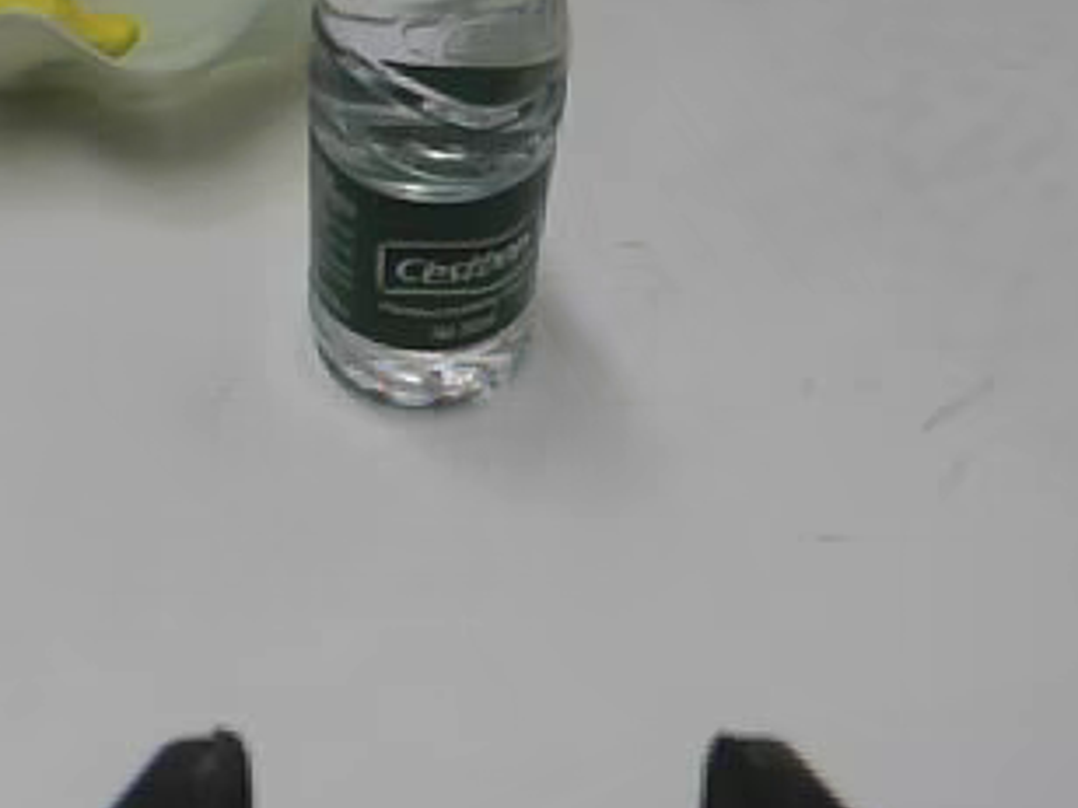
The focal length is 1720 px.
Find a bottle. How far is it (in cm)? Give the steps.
Position in the image: (439, 57)
Edge pixels: (313, 57), (565, 57)
Size in the image = 565 - 313 = 252 px
Actual size ≈ 5.4 cm
Depth = focal length × actual size / size in the image = 1720 × 5.4 / 252 = 36.9 cm
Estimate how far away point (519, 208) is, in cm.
39.7
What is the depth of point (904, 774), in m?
0.390
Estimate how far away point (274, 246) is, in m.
0.482
